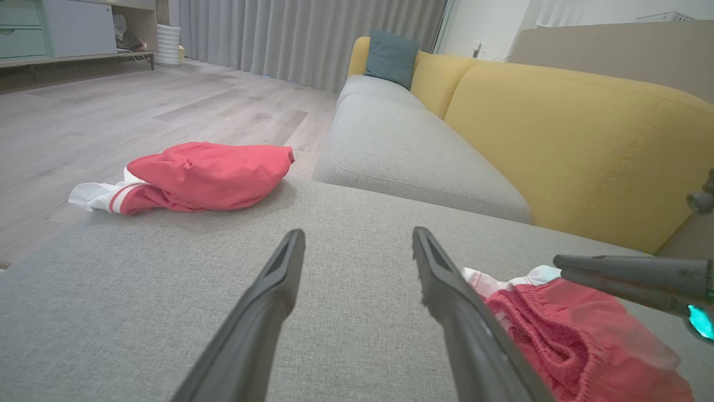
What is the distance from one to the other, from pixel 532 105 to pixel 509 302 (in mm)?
852

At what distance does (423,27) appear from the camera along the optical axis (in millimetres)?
3158

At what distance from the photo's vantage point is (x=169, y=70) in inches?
99.20

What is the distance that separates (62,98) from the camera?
1.43m

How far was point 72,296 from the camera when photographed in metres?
0.20

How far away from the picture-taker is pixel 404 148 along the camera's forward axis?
2.428 feet

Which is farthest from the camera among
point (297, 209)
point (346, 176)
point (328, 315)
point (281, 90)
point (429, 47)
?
point (429, 47)

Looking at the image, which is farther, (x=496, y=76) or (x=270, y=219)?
(x=496, y=76)

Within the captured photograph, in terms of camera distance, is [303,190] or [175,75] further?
[175,75]

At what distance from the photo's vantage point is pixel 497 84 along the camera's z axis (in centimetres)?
108.3

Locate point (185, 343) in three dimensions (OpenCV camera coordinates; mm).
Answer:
(-123, 93, 191)

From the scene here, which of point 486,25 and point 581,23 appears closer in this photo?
point 581,23

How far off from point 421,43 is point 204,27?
8.597ft

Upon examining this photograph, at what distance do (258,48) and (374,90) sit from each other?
2.39 m

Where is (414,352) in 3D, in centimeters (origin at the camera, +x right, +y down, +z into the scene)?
(4.7, 11.3, 21.9)

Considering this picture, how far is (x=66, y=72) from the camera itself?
1.81 meters

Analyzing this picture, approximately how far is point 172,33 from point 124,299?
11.115 ft

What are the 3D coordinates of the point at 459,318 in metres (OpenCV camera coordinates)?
(0.026, 0.027, 0.070)

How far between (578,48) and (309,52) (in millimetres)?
2976

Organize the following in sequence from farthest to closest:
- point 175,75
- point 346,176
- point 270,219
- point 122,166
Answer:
point 175,75 > point 122,166 > point 346,176 > point 270,219

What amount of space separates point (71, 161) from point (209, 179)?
3.778 feet

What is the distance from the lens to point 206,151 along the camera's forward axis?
343 mm

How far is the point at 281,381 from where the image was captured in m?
0.18
